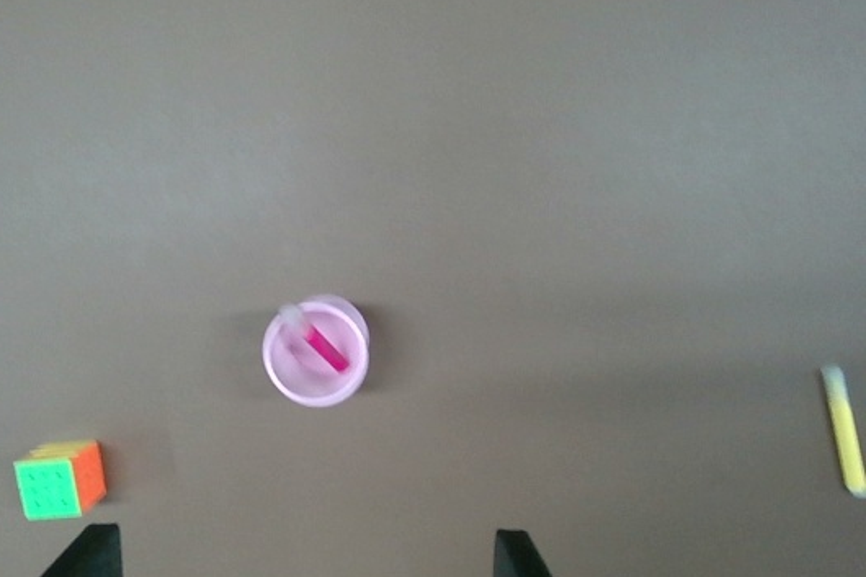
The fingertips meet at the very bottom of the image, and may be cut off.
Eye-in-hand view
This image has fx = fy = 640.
what sideways move puts the gripper in line with the pink marker?
Answer:
left by 3.8 cm
How far does the hand need to go straight ahead to be even with the pink marker?
Answer:
41.0 cm
camera view, up or down, to get the fingers pointed at the pink marker
Answer:
up
